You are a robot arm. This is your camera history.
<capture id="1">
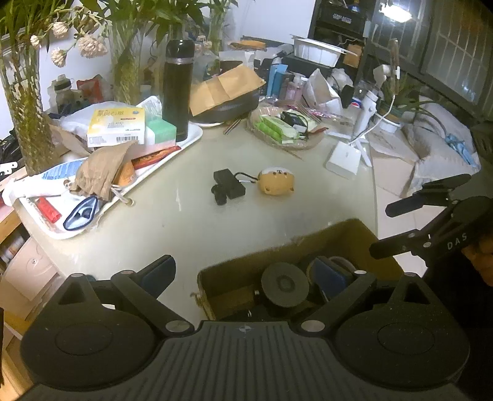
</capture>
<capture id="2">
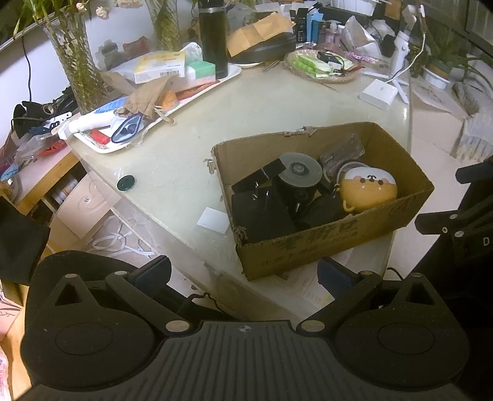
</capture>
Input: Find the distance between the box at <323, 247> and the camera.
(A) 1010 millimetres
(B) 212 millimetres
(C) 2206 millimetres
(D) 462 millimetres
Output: B
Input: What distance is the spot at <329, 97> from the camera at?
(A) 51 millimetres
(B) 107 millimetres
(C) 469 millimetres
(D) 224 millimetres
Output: C
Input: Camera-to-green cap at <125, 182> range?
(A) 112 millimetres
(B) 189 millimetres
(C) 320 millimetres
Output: C
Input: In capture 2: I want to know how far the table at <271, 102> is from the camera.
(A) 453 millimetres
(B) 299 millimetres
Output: A
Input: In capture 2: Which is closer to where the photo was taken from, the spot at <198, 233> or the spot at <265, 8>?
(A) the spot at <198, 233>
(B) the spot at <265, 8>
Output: A
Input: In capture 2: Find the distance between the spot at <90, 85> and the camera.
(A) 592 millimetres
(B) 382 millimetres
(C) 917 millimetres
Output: B
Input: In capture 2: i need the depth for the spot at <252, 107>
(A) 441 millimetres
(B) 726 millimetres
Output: A
